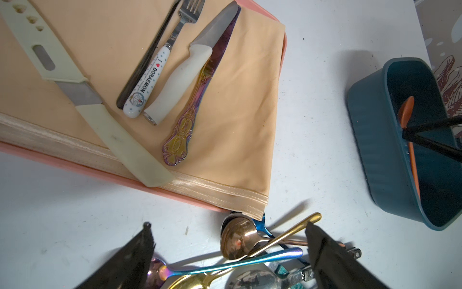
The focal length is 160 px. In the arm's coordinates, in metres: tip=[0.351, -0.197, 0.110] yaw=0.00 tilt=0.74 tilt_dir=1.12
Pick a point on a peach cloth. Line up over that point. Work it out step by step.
Peach cloth: pixel (225, 125)
Spot straight below the gripper: (201, 206)
Gap right in the picture: about 0.029 m
Gap up in the picture: about 0.088 m
Picture right, in the arm's axes = (cos(yaw), sin(yaw)) = (cos(0.00), sin(0.00)) = (1.000, 0.000)
Picture up, in the arm's axes = (-sin(yaw), cos(yaw)) = (0.000, 1.000)
Move = gap right * picture right + gap up * picture up = 0.029 * (1.000, 0.000) + 0.088 * (0.000, 1.000) = (0.029, 0.088) m
Target = tip + move = (0.351, -0.197) + (0.029, 0.088) = (0.380, -0.109) m
Distance to move = sqrt(0.029^2 + 0.088^2) = 0.093 m
Lined up before moving (within 0.02 m)? 0.093 >= 0.02, so no
